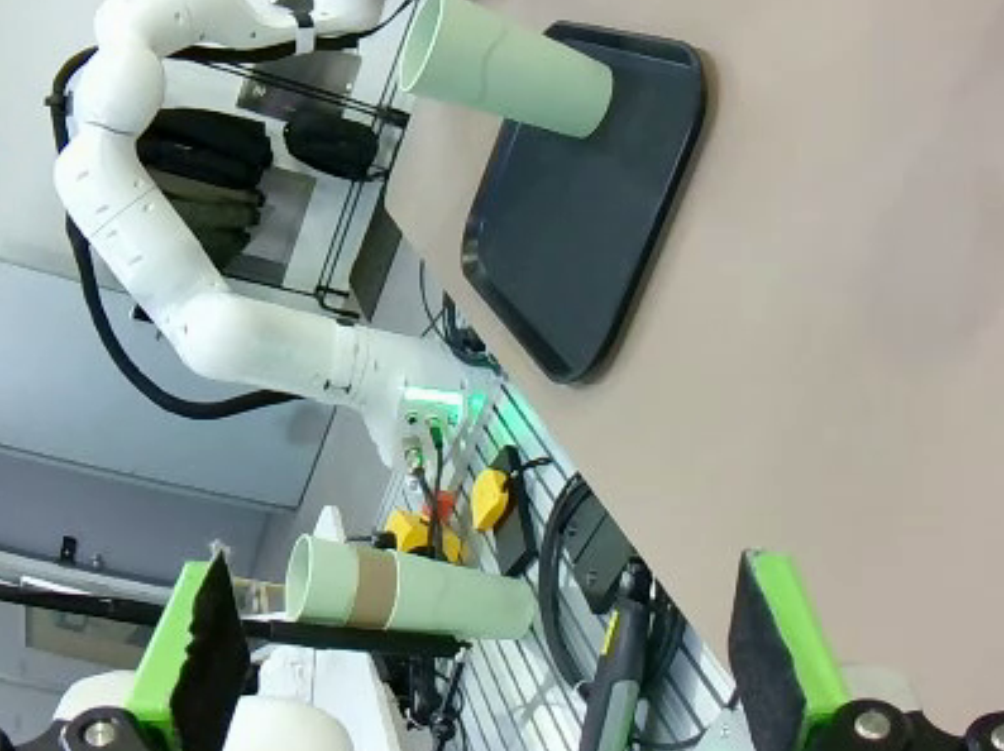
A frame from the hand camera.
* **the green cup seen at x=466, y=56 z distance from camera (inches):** 26.2
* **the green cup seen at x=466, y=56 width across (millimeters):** 70
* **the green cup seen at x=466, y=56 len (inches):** 6.9
